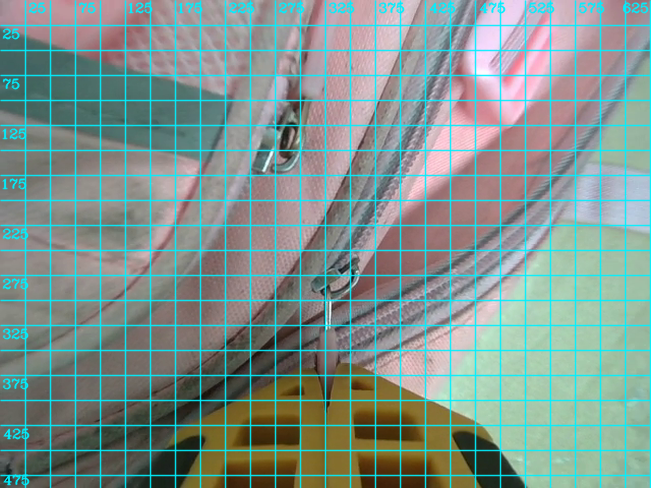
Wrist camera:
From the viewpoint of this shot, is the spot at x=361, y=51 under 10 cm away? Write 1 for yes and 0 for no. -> 1
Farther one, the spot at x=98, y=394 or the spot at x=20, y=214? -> It would be the spot at x=98, y=394.
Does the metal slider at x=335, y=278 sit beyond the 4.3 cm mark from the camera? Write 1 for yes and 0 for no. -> 1
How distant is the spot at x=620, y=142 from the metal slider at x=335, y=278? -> About 13.9 cm apart.
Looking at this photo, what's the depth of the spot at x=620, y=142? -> Looks like 15.5 cm.
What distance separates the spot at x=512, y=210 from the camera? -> That's 12.8 cm.
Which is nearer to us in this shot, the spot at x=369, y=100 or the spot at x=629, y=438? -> It looks like the spot at x=369, y=100 is nearer.
